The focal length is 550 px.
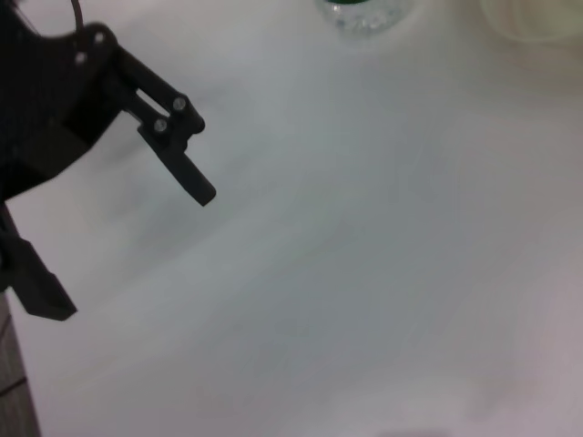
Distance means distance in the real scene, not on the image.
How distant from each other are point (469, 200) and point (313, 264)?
0.281ft

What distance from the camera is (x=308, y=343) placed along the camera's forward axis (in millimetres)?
275

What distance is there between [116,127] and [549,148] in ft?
0.858

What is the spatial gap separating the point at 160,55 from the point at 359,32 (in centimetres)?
13.8

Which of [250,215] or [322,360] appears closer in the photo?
[322,360]

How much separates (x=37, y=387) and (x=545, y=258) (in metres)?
0.276

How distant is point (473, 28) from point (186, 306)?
225mm

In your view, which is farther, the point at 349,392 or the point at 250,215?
the point at 250,215

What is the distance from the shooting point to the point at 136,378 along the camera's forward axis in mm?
295

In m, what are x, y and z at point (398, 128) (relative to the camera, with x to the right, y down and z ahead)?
(0.056, -0.051, 0.306)

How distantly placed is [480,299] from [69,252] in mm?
239

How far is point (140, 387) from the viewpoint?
29.2cm

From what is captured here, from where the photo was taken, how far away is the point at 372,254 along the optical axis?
0.283 metres

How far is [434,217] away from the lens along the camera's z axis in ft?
0.922

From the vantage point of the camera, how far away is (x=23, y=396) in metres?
0.984

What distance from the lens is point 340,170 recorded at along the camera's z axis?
0.307 meters

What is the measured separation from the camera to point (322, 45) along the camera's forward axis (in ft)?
1.125

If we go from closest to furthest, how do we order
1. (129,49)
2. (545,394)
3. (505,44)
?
(545,394) → (505,44) → (129,49)

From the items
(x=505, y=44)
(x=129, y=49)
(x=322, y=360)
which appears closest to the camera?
(x=322, y=360)

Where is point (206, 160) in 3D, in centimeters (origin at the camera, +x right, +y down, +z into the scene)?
(-5.5, -3.6, 33.5)

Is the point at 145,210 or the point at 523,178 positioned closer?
the point at 523,178

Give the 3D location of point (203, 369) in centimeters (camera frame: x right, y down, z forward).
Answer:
(-4.9, 7.7, 28.6)

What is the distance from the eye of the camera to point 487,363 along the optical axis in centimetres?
24.8
